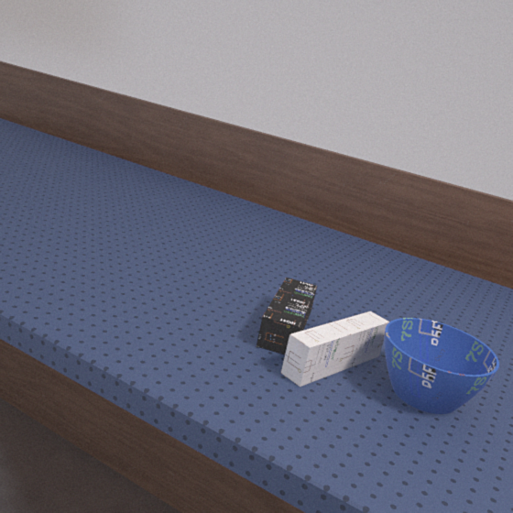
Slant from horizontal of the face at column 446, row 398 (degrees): 67°
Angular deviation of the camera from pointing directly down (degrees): 70°
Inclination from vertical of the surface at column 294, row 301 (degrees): 90°
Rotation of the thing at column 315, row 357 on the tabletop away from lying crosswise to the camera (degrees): 42°
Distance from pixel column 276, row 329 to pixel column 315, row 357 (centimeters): 6 cm
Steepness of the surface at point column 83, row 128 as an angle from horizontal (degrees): 90°
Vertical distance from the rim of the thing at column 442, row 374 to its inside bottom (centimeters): 5 cm
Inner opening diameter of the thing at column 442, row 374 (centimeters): 10 cm
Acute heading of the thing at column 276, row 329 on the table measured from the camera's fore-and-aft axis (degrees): 11°
